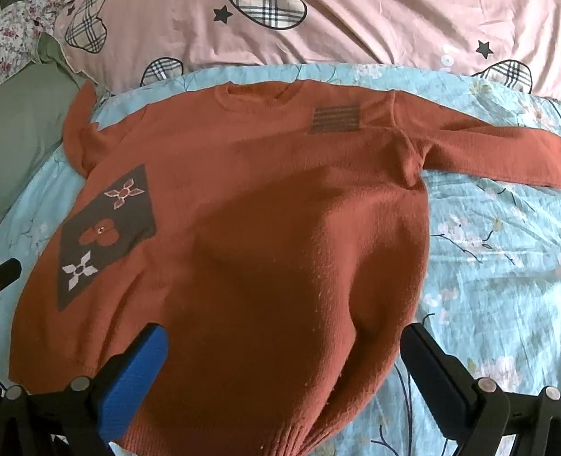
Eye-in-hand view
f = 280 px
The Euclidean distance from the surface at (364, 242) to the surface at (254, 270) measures 87 mm.
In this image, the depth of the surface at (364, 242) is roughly 212 mm.
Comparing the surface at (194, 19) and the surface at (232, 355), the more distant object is the surface at (194, 19).
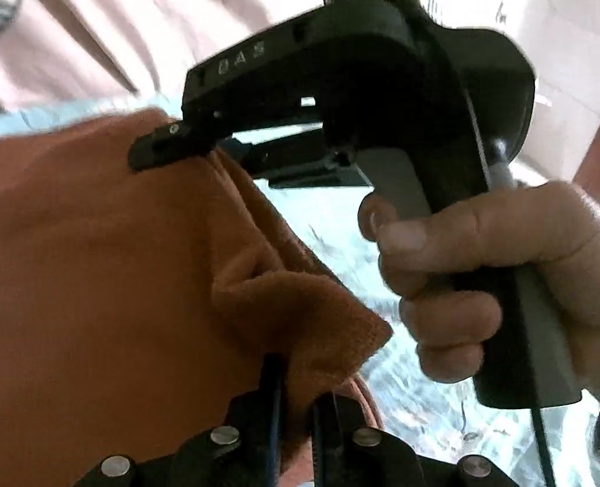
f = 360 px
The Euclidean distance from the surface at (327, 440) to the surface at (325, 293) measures 42 mm.
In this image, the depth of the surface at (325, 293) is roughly 103 mm.
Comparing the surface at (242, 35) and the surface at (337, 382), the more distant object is the surface at (242, 35).
